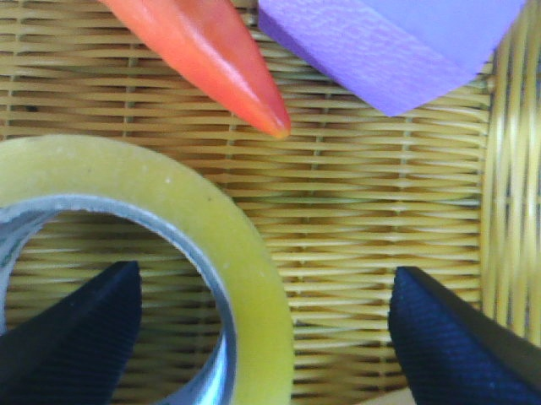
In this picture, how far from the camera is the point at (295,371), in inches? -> I'd estimate 6.3 inches.
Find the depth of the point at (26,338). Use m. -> The camera is 0.075 metres from the point at (26,338).
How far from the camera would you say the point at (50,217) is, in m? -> The camera is 0.142 metres from the point at (50,217).
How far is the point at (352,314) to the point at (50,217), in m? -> That's roughly 0.116 metres.
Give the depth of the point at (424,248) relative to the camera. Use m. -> 0.166 metres, roughly.
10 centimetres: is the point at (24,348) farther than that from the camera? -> No
